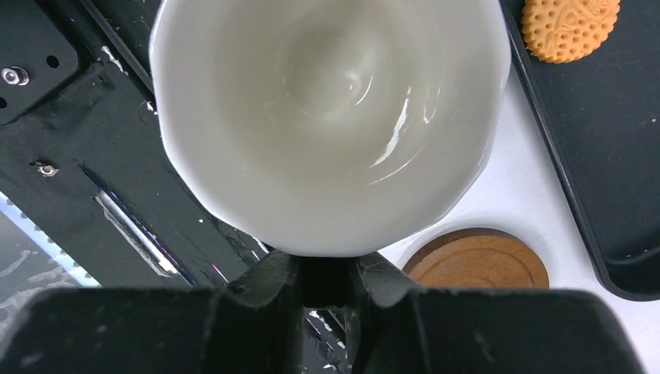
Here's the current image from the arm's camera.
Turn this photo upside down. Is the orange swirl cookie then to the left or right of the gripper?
left
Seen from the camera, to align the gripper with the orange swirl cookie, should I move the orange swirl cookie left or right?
left
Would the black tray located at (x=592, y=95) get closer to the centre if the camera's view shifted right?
yes
